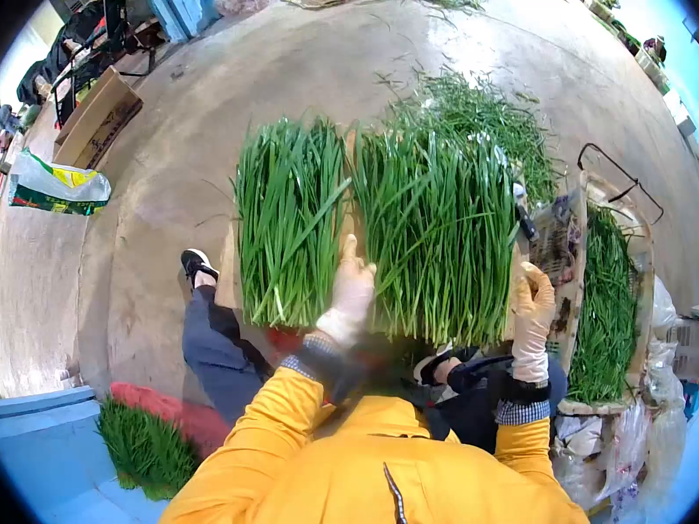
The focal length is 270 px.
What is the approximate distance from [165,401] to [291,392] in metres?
0.888

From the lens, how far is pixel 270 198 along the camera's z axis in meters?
0.467

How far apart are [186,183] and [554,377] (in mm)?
1416

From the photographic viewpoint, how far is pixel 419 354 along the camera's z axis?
77.8 centimetres

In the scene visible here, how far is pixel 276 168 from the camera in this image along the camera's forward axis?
1.573ft

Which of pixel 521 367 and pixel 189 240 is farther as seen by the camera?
pixel 189 240

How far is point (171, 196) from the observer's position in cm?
94.2

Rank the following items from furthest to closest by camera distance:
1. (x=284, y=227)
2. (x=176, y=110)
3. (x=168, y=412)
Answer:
(x=176, y=110)
(x=168, y=412)
(x=284, y=227)

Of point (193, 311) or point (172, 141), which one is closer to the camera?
point (193, 311)

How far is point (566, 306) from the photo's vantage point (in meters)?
0.516

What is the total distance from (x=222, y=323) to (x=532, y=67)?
6.813 ft

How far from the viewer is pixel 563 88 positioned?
3.466 ft

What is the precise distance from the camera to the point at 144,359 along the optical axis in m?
0.791

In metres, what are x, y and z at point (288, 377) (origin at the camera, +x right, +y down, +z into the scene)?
(-0.079, 0.147, 0.314)

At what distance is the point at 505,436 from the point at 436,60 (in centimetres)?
152.3

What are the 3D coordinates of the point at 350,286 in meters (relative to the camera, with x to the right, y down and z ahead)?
(0.002, 0.036, 0.383)

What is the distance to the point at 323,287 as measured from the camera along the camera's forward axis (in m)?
0.440

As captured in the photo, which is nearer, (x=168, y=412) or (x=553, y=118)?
(x=168, y=412)

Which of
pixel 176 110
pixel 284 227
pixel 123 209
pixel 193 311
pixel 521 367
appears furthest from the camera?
pixel 176 110

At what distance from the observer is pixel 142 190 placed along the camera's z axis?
0.954 meters

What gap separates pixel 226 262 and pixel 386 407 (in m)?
0.390

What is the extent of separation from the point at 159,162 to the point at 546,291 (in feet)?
4.770

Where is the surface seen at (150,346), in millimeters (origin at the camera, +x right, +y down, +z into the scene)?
(-791, 331, 810)
